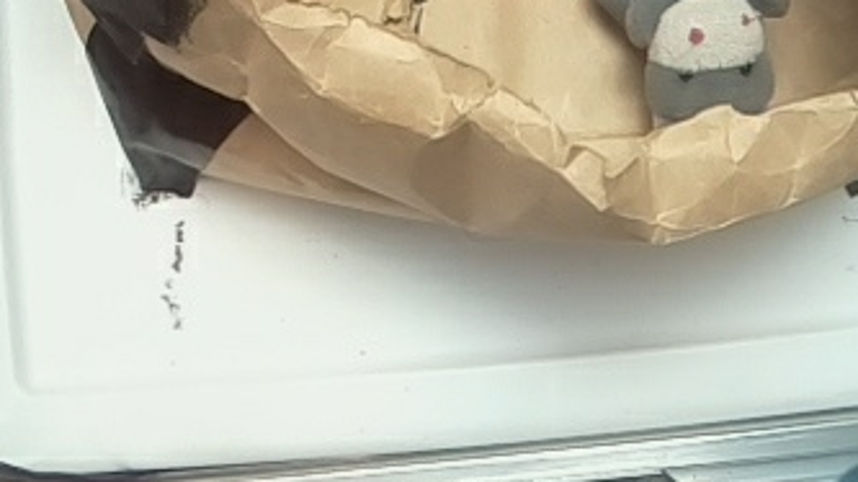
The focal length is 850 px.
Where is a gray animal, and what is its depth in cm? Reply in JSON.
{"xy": [712, 14], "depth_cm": 23.8}
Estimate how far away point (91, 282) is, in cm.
29.1
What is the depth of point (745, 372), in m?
0.284
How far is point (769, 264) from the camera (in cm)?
28.6
